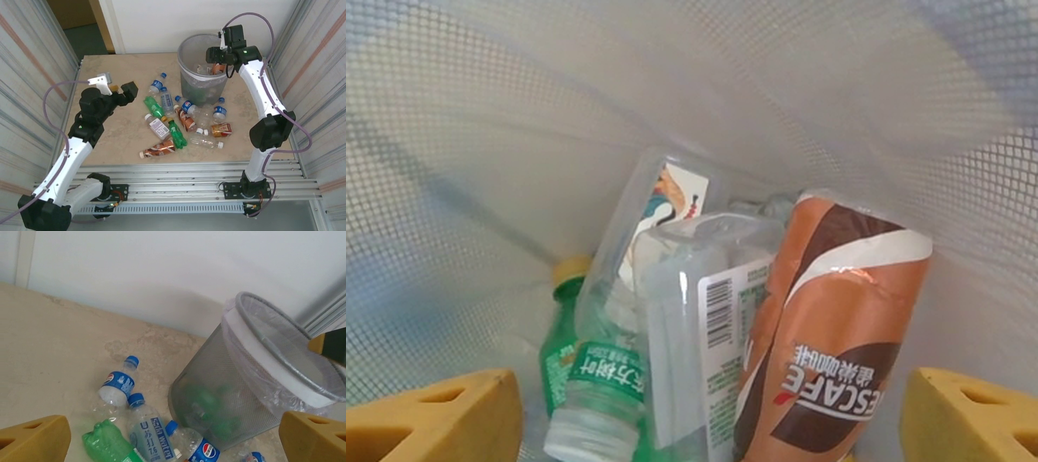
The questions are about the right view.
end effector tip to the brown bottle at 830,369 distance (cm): 11.8
